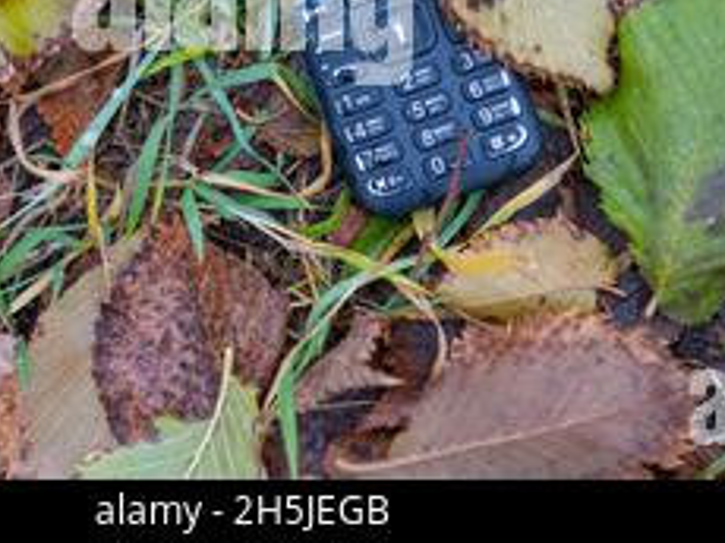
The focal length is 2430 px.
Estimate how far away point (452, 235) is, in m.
0.63
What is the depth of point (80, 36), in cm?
63.5
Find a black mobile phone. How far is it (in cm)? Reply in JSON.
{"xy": [405, 80], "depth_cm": 62.9}
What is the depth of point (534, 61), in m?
0.62
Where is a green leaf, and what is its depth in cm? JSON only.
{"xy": [713, 140], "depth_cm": 61.7}
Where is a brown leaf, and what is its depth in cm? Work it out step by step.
Pixel: (543, 408)
Edge pixels: (338, 462), (685, 386)
Size in pixels = sqrt((685 - 338)^2 + (462 - 386)^2) = 355 px
Real size ≈ 8.8 cm
Distance from the camera = focal length * real size / size in pixels = 2430 * 8.8 / 355 = 60.2 cm
